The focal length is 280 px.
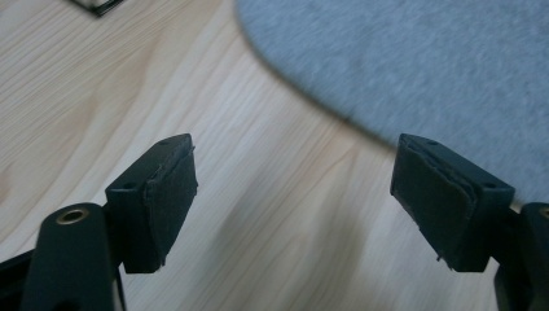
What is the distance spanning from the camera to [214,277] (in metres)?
0.112

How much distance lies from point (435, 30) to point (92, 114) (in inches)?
8.04

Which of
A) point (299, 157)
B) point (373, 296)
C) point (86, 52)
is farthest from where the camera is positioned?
point (86, 52)

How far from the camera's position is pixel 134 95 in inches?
5.93

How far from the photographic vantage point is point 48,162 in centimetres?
13.3

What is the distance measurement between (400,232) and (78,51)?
0.200 meters

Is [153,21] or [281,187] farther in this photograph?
[153,21]

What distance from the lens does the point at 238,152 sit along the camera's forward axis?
0.136 m

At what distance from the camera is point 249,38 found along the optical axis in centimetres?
16.9

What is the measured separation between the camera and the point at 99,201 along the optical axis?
12.6 cm

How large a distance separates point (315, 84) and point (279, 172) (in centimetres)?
5.5

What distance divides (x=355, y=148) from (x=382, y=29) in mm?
87

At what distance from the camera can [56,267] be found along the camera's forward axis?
51 millimetres

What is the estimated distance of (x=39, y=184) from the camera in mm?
128

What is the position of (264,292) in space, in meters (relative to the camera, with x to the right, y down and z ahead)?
(-0.004, 0.054, 0.110)

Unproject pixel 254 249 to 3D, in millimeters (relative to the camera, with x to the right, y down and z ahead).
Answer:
(-8, 39, 117)

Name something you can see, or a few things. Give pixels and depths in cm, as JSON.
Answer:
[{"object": "curved beanie", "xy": [413, 58], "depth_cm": 16.1}]

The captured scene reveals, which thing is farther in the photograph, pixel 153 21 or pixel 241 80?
pixel 153 21
